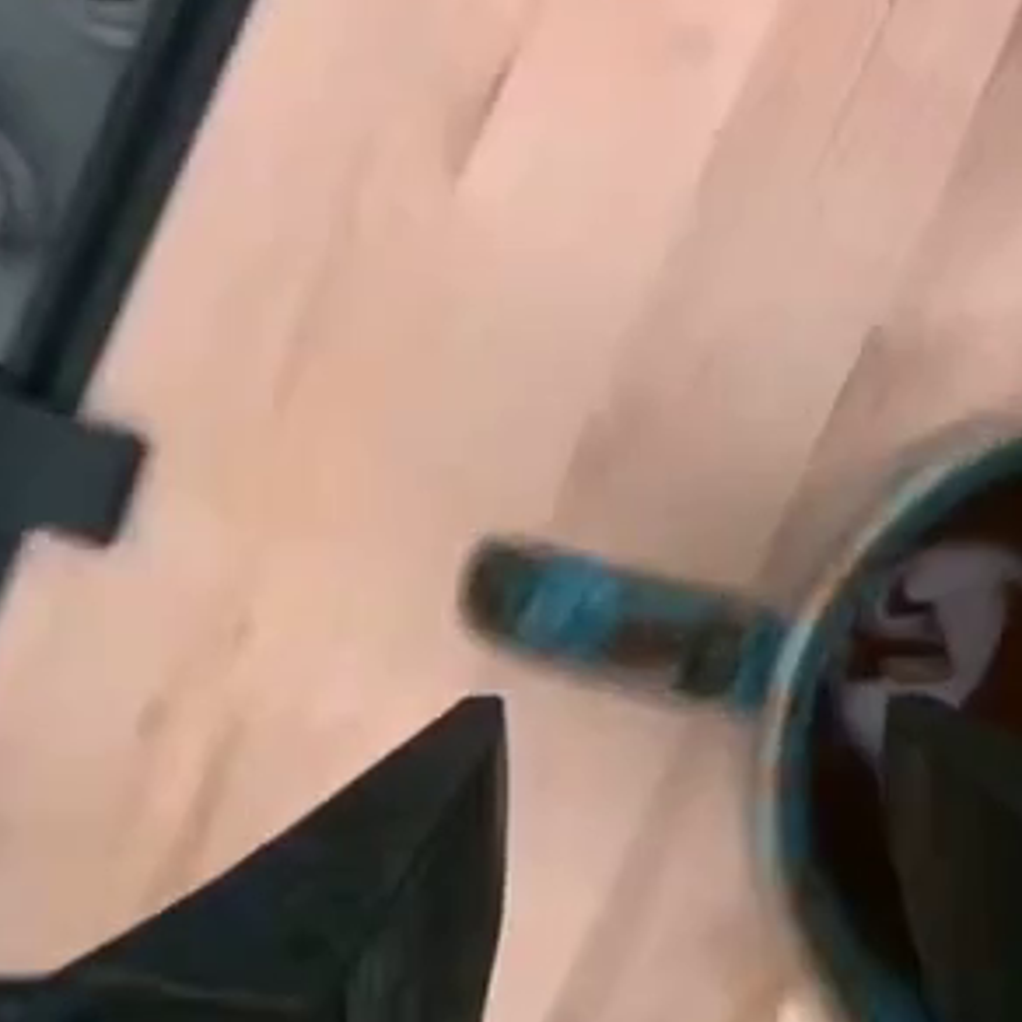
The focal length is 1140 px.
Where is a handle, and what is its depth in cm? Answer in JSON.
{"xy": [659, 635], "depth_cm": 14.6}
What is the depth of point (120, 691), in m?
0.250
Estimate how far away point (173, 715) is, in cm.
25.0
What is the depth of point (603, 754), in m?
0.245
